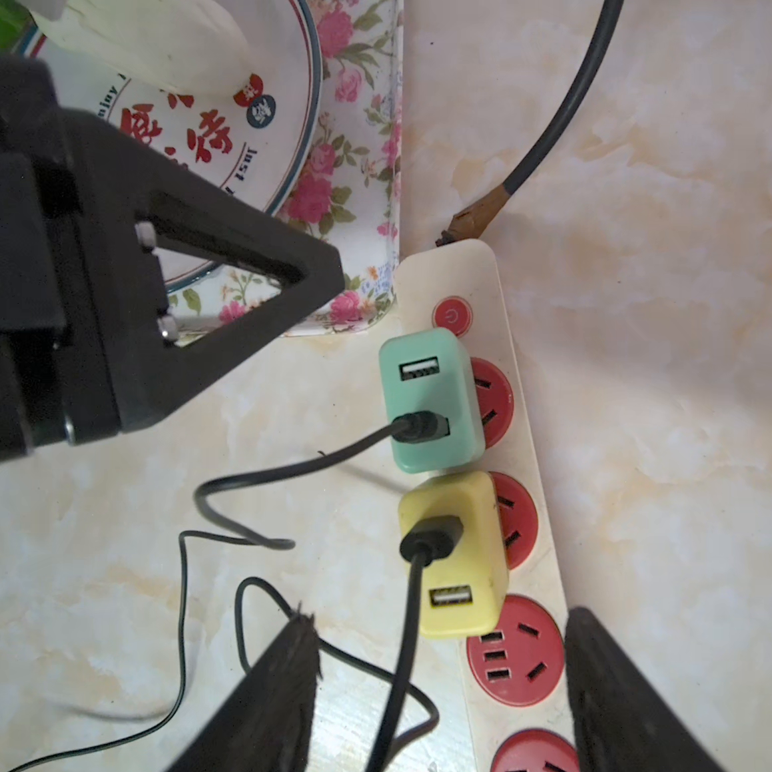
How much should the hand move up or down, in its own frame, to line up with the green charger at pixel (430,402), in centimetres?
2.1 cm up.

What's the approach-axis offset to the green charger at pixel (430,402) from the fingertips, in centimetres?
Roughly 6.0 cm.

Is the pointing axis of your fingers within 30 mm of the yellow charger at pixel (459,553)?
Yes.

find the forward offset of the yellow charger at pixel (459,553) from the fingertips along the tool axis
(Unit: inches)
Roughly 1.4 in.

